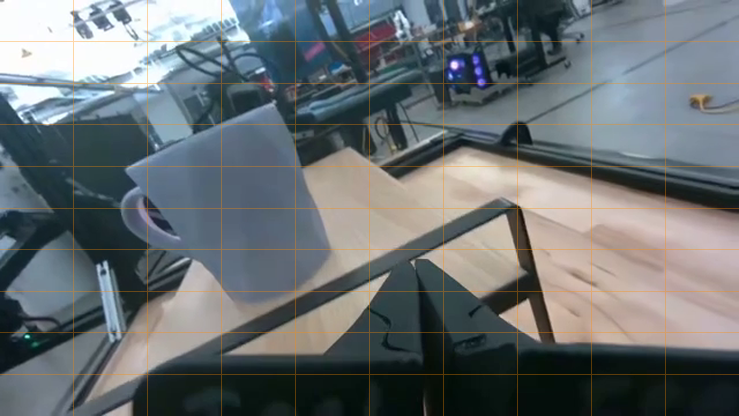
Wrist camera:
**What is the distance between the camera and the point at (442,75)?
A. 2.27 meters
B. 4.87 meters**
B

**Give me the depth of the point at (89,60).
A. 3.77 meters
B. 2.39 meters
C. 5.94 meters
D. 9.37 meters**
A

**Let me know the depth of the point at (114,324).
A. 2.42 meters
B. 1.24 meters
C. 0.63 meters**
C

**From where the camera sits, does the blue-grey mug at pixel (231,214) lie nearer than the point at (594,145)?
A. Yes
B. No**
A

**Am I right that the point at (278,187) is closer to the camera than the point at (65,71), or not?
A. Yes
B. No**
A

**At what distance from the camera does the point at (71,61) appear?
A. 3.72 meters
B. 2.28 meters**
A

